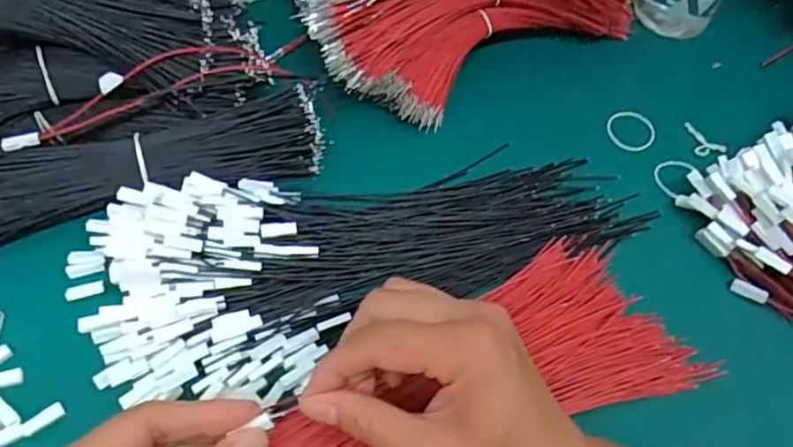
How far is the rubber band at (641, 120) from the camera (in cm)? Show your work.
Opposite edges: (605, 131), (656, 131)
Real span ≈ 3.5 cm
Span in pixels = 656 - 605 = 51 px
Focal length ≈ 650 px
Depth = focal length * real span / span in pixels = 650 * 3.5 / 51 = 44.6 cm
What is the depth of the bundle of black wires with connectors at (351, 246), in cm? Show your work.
Opposite edges: (66, 265), (653, 213)
Real span ≈ 33.9 cm
Span in pixels = sqrt((653 - 66)^2 + (265 - 213)^2) = 589 px
Depth = focal length * real span / span in pixels = 650 * 33.9 / 589 = 37.4 cm
